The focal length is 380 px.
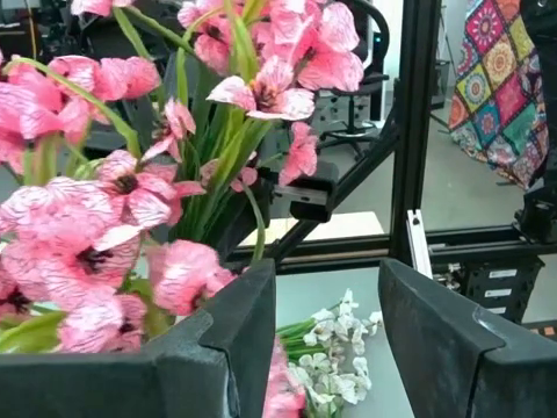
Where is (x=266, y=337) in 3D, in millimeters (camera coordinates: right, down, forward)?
(-3, 30, 88)

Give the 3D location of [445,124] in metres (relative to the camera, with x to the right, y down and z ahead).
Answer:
(1.640, -0.829, 3.638)

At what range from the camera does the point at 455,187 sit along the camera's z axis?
2696mm

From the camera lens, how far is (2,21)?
145.40 inches

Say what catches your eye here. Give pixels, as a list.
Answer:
- pink blossoms (69, 232)

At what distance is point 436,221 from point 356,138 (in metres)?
1.363

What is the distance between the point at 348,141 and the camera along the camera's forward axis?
3.469 m

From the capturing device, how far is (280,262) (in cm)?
61.4

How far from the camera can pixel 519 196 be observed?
8.192 ft

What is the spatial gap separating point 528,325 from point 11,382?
73.51 inches

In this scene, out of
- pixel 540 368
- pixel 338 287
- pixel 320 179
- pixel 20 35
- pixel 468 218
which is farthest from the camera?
pixel 20 35

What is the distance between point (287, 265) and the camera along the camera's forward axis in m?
0.615

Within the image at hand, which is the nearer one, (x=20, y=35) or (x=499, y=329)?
(x=499, y=329)

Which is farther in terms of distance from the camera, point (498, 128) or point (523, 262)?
point (498, 128)

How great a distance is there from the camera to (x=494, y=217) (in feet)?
7.552

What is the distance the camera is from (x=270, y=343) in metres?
0.093

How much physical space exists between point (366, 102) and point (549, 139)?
11.483 feet

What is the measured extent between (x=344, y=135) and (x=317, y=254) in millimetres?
3004
